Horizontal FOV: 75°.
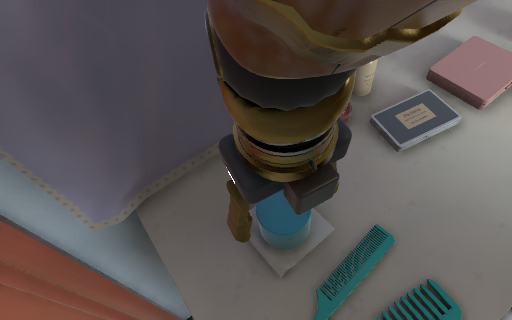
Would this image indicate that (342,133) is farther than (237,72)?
Yes

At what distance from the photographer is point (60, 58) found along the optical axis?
10.44 inches

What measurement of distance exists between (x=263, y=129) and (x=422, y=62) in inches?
18.16

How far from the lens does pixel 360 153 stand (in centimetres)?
44.6

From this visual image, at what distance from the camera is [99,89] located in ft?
0.986

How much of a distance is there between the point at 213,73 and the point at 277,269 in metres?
0.233

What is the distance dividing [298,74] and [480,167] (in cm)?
41.7

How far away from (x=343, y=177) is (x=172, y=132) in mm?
223

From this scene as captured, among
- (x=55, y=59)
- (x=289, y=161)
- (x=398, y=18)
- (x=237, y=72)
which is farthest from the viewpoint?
(x=55, y=59)

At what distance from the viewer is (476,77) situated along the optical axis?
0.473 meters

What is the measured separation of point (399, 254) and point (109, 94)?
34.3cm

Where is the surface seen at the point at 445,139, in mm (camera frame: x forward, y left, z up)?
(443, -253, 27)

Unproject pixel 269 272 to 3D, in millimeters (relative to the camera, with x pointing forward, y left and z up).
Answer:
(371, -15, -126)

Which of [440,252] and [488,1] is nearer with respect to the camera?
[440,252]

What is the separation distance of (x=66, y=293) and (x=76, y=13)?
454 millimetres

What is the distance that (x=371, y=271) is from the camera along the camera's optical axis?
360 mm

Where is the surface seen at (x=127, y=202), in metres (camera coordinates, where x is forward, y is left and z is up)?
(0.425, 0.165, -0.054)

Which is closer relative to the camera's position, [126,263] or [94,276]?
[94,276]

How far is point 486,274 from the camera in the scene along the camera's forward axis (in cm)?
34.6

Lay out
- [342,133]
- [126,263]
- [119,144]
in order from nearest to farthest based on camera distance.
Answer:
1. [342,133]
2. [119,144]
3. [126,263]

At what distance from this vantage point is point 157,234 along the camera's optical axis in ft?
1.351

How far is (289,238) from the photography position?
0.353 meters

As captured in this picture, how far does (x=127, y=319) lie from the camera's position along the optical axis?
712 millimetres
